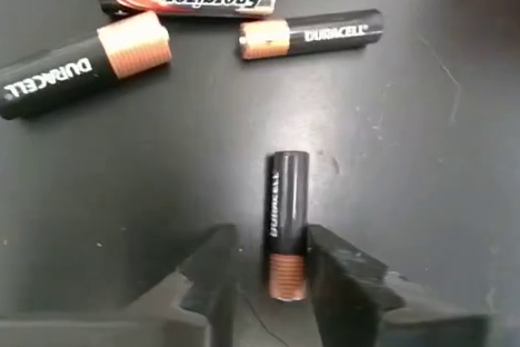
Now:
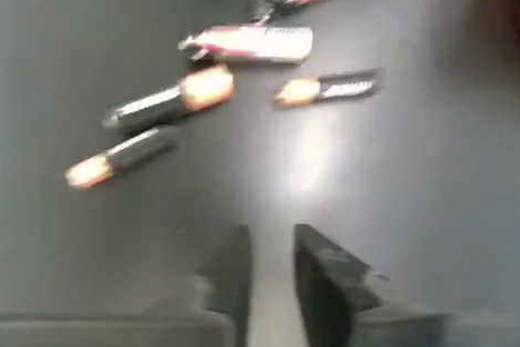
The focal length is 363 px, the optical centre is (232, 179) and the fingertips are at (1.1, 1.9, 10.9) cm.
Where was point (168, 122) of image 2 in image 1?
[81, 98]
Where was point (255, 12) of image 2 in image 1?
out of view
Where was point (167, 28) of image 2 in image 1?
out of view
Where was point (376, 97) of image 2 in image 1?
[379, 46]
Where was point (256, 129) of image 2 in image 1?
[211, 97]
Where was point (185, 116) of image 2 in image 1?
[104, 89]
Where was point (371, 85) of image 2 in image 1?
[371, 29]
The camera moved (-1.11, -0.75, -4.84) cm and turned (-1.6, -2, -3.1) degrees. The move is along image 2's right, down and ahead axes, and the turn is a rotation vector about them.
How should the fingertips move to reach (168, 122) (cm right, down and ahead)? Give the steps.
Match in image 1: (81, 98)
Lens distortion: small
With the camera's turn undone = (81, 98) rotated by (1.6, 2, 3.1) degrees = (99, 81)
Shift in x = 99 - 168 = -69 px
Pixels from centre = 99 - 232 = -133 px
Depth = (focal length · move right - pixels from centre · move ahead) / shift = (363 · (-1.11) - (-133) · (-4.84)) / (-69) = (-402.93 - 643.72) / (-69) = -1046.65 / (-69) = 15.2 cm
Right of the camera = (x - centre x) · depth / focal length = (168 - 232) · 15.2 / 363 = -2.7 cm
Down from the camera = (y - centre y) · depth / focal length = (122 - 179) · 15.2 / 363 = -2.4 cm
Offset = (right, down, depth) - fingertips = (-2.7, -2.4, 15.2) - (1.1, 1.9, 10.9) = (-3.8, -4.3, 4.3) cm
Would closing now pinch that exact spot? no
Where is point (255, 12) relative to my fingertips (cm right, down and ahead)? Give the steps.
Match in image 1: out of view, so can't triangulate
Estimated depth ≈ 15.9 cm
Right of the camera = (x - centre x) · depth / focal length = (255 - 232) · 15.9 / 363 = 1.0 cm
Down from the camera = (y - centre y) · depth / focal length = (12 - 179) · 15.9 / 363 = -7.3 cm
Offset = (right, down, depth) - fingertips = (1.0, -7.3, 15.9) - (1.1, 1.9, 10.9) = (-0.1, -9.2, 5.0) cm
Would closing now pinch that exact spot? no
